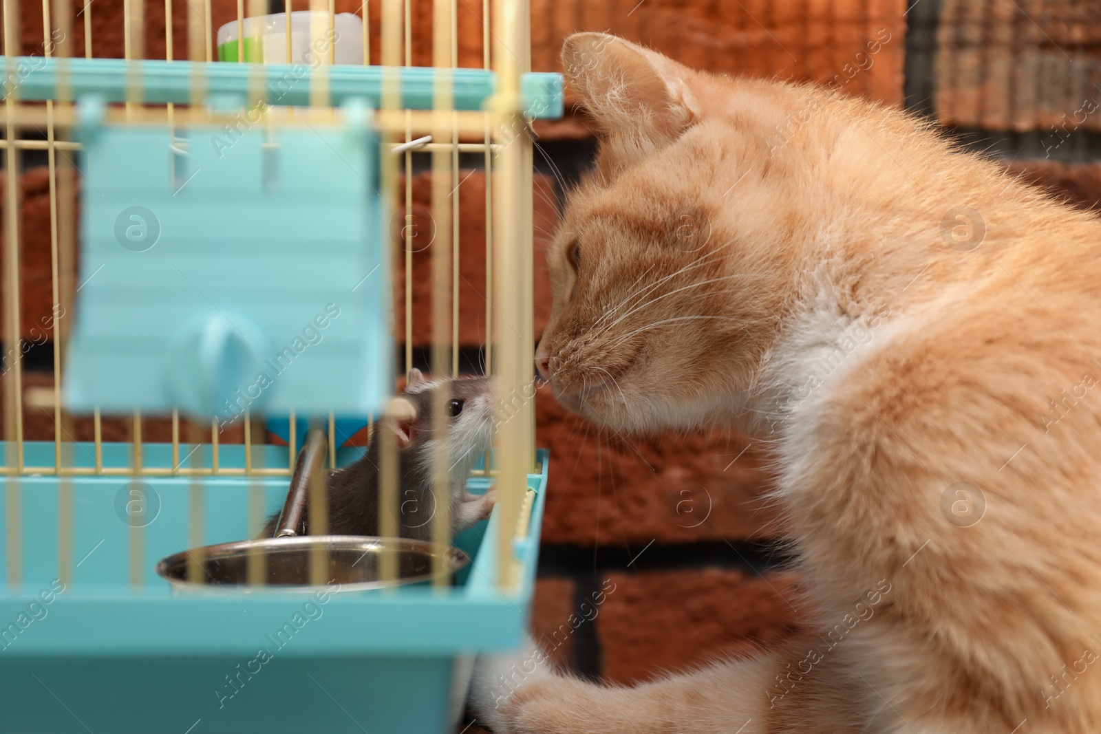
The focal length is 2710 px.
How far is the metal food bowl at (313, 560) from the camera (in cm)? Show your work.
Edge pixels: (157, 564), (467, 562)
Real size: about 9.7 cm
Apparent size = sqrt((467 - 157)^2 + (564 - 562)^2) = 310 px
Depth = focal length * real size / apparent size = 2710 * 9.7 / 310 = 84.8 cm
